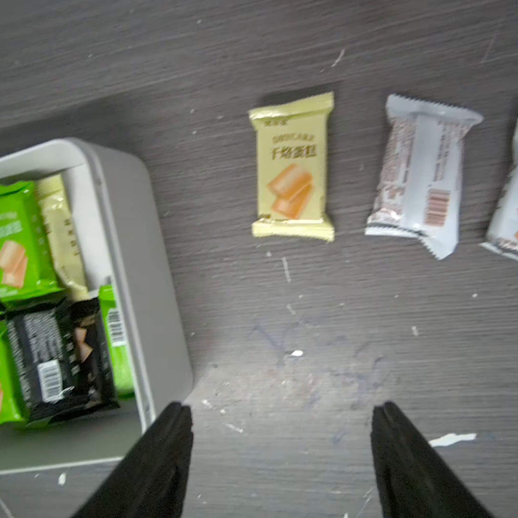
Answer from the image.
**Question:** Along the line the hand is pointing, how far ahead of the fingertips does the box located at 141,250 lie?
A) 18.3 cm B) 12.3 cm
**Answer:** B

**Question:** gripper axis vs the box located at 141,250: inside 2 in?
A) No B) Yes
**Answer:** A

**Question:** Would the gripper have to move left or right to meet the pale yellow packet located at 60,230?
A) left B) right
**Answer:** A

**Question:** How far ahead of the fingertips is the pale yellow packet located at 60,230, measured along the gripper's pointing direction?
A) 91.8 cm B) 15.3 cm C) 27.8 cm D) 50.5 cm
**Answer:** B

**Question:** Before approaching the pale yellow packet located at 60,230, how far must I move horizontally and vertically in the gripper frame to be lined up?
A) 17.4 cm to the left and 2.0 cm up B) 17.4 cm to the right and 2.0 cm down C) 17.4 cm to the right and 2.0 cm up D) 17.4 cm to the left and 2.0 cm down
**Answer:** D

